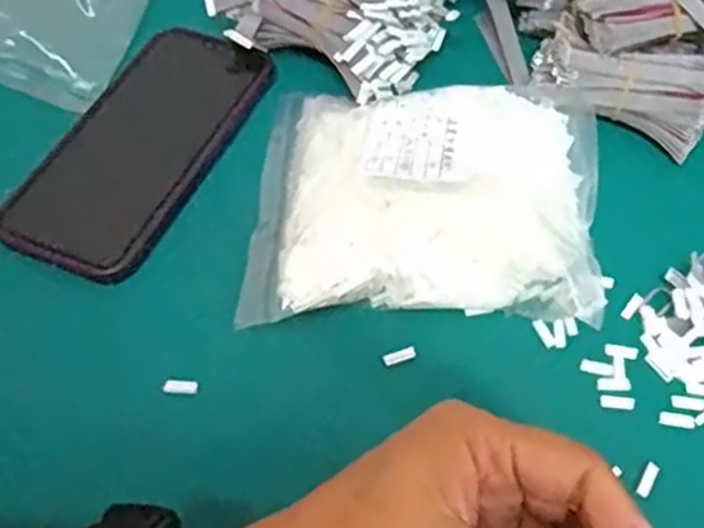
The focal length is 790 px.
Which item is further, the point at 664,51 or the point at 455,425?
the point at 664,51

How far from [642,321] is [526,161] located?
9.4cm

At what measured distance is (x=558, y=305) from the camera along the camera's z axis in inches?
14.02

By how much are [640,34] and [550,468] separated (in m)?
0.254

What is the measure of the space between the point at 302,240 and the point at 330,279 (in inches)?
0.85

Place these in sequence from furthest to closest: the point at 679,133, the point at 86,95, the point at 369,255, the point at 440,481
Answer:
the point at 86,95
the point at 679,133
the point at 369,255
the point at 440,481

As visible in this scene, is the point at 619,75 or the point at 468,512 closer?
the point at 468,512

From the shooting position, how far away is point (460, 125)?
1.247ft

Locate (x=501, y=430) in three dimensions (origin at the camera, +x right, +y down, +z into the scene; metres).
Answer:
(0.046, 0.050, 0.238)

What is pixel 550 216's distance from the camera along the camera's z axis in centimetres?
36.8

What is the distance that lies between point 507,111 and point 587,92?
45mm

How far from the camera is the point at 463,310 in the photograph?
1.184 ft

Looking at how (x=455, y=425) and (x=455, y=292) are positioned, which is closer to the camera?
(x=455, y=425)

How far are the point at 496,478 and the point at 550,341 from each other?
12.7cm

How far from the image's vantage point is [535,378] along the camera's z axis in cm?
34.6

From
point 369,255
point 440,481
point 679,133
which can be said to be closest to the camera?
point 440,481

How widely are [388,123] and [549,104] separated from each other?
3.69 inches

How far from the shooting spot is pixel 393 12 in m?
0.408

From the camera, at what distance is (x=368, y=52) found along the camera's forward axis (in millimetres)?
396

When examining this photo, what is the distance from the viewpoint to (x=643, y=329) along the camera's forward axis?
0.348 metres

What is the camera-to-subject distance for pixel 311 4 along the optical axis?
424 mm

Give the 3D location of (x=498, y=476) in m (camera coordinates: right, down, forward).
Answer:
(0.044, 0.063, 0.235)

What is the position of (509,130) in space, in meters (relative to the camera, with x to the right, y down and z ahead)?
(0.080, -0.067, 0.386)
